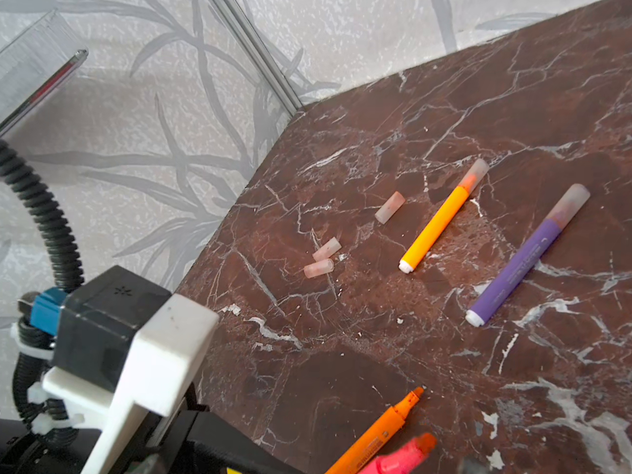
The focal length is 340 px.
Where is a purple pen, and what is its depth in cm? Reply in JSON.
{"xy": [575, 196], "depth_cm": 26.5}
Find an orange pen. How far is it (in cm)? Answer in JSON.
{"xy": [463, 190], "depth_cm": 33.8}
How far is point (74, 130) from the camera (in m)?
0.573
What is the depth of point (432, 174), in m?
0.393
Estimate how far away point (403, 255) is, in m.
0.355
